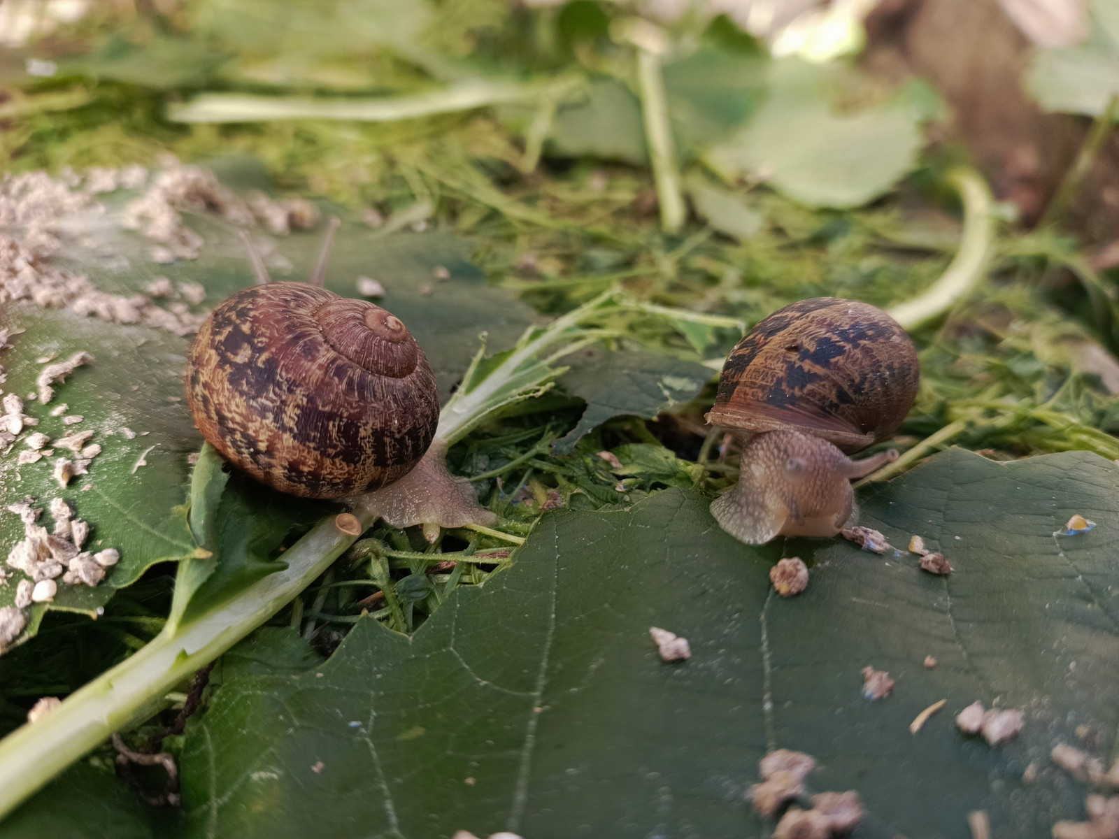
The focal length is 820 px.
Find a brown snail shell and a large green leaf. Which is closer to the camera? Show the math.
Brown snail shell: pixel (311, 389), depth ≈ 9.4 cm
Large green leaf: pixel (820, 141), depth ≈ 20.6 cm
Comparison: 9.4 < 20.6
Answer: brown snail shell
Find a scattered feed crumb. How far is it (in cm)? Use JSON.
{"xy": [780, 779], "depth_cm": 7.7}
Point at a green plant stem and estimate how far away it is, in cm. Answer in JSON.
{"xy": [365, 105], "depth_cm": 19.7}
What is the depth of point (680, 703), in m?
0.083
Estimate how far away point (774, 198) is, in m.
0.203
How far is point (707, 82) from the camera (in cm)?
21.6
